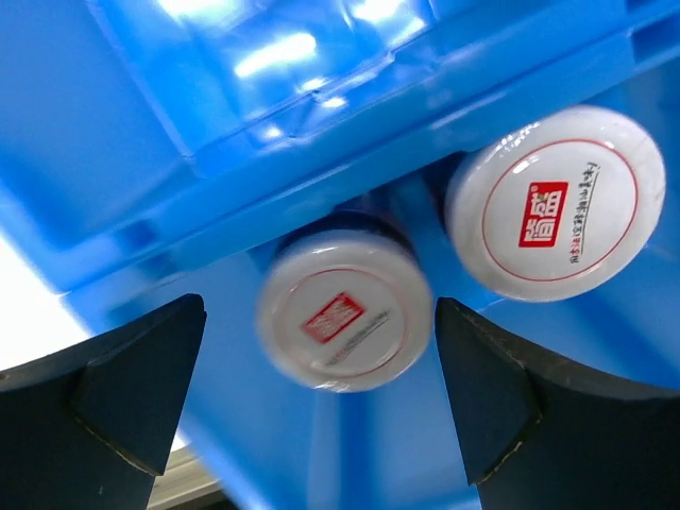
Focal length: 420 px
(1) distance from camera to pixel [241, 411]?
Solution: ~17.6 cm
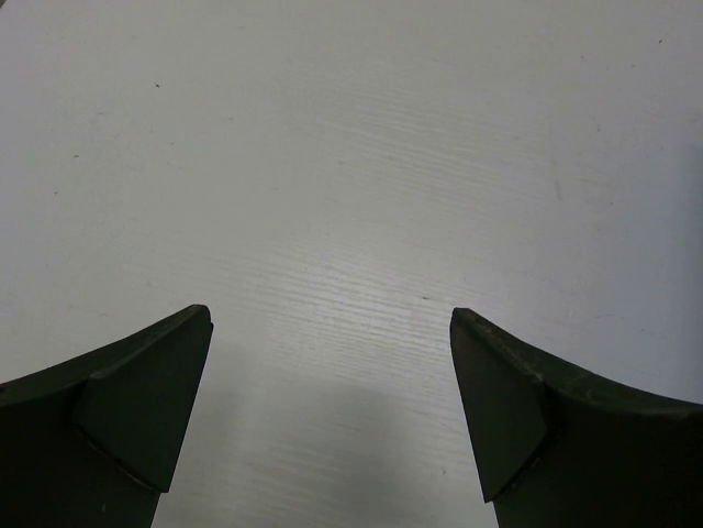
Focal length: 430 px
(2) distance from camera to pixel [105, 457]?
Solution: ~8.7 cm
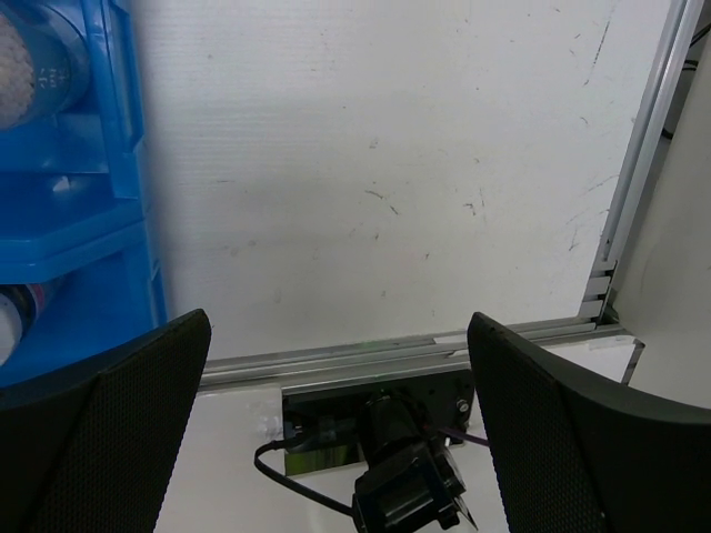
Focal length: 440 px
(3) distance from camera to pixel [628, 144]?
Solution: ~37.7 cm
